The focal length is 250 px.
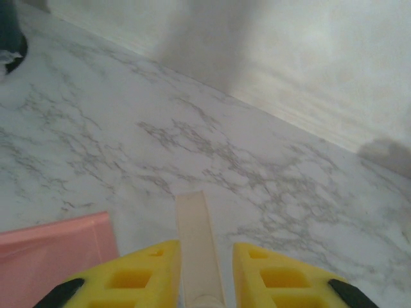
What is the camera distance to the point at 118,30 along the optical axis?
1.489ft

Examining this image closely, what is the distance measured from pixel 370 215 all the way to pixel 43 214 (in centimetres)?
43.9

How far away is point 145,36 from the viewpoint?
1.468 feet

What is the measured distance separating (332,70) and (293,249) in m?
0.279

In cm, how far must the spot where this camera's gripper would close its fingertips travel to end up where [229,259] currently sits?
19.7

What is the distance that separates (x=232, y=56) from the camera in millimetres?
426

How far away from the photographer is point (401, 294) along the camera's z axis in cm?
31.3

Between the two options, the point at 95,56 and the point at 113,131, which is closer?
the point at 113,131

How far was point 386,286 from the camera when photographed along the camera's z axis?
1.029ft

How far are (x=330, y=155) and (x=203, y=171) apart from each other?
0.259 metres

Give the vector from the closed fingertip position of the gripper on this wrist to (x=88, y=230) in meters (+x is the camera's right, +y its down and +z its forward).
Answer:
(-0.115, 0.037, 0.152)

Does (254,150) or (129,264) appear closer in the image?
(129,264)

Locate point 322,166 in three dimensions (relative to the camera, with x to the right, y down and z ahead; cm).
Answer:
(20.0, 1.9, 42.9)

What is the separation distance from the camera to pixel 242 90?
46.6cm

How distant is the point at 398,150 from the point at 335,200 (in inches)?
7.33

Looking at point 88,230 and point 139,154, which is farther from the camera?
point 139,154

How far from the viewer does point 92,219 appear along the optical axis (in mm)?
253

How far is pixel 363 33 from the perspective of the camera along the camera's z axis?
0.348m

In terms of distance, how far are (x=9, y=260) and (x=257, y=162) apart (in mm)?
312

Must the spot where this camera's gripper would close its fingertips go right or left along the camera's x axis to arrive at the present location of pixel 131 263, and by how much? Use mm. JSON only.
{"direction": "left", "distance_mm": 22}

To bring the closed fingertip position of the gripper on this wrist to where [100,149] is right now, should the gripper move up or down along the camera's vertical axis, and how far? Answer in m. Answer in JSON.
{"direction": "up", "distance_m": 0.045}

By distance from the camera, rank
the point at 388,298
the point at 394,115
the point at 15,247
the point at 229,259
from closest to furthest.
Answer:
the point at 15,247 < the point at 229,259 < the point at 388,298 < the point at 394,115

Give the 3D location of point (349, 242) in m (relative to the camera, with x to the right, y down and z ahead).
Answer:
(0.196, 0.117, 0.341)

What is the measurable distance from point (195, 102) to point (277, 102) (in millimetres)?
152

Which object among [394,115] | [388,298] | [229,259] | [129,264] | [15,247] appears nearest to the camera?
[129,264]

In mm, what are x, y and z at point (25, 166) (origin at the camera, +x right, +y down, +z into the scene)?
(-193, 12, 269)

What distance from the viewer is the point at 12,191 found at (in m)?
0.249
